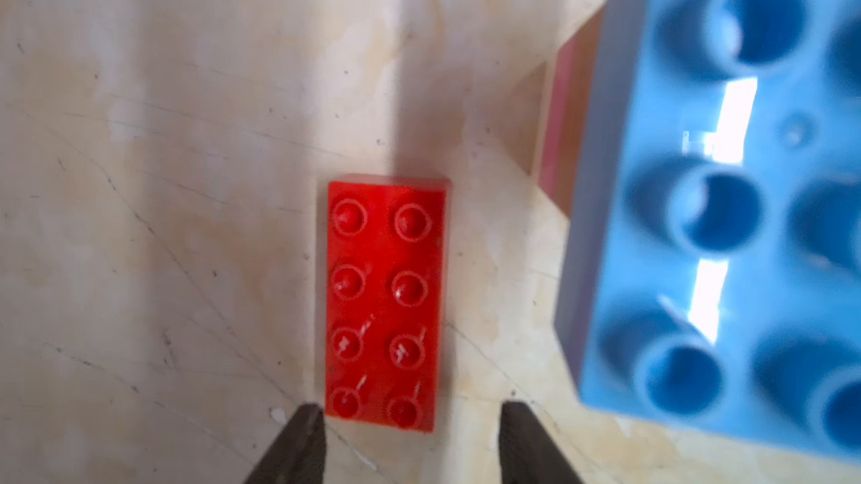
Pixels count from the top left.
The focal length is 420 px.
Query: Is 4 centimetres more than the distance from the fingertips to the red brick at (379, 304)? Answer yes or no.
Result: Yes
